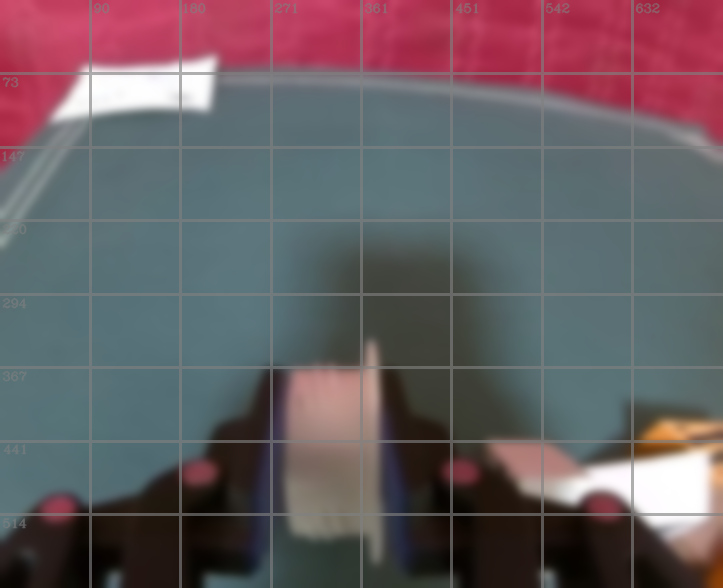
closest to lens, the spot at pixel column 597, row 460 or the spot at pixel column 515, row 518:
The spot at pixel column 515, row 518.
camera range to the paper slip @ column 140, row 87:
0.366 metres.
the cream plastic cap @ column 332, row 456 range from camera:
0.107 metres.
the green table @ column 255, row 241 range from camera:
0.252 metres.
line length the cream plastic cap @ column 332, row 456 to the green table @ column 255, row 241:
0.168 metres.
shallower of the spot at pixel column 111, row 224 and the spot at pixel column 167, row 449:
The spot at pixel column 167, row 449.
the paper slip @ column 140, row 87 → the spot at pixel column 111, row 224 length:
0.194 metres.
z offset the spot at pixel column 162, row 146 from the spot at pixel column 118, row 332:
0.112 metres.
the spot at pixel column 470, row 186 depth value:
0.314 metres.
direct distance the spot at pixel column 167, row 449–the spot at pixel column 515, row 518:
0.141 metres.
